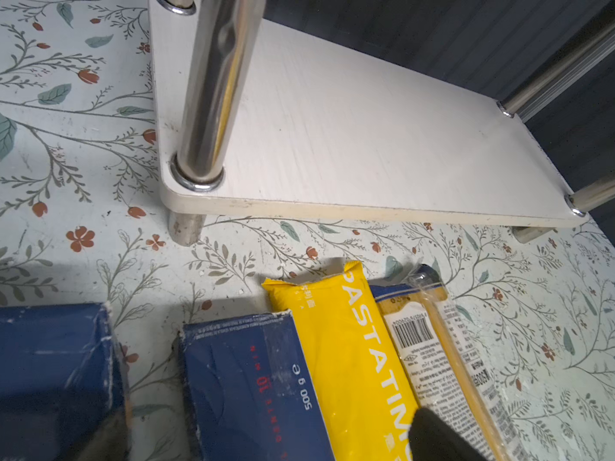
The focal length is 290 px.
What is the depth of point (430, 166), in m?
0.27
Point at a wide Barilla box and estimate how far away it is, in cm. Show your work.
Position in the image: (254, 416)
Opposite edges: (195, 440), (319, 408)
Size in the image = √((319 − 195)² + (440 − 408)²) = 128 px
Real size ≈ 6.8 cm
Distance from the camera = focal length × real size ÷ size in the image = 290 × 6.8 ÷ 128 = 15.4 cm
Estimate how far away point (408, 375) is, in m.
0.22
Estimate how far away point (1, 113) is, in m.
0.21
